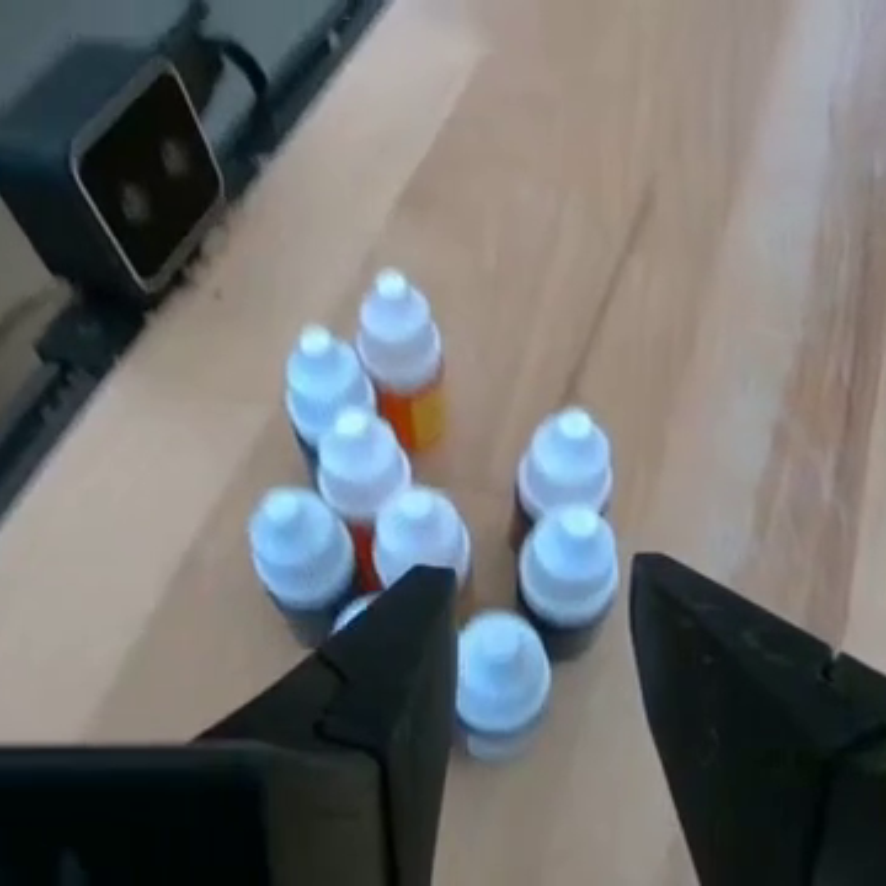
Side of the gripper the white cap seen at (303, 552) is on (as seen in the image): left
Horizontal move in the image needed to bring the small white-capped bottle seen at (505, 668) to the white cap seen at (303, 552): left.
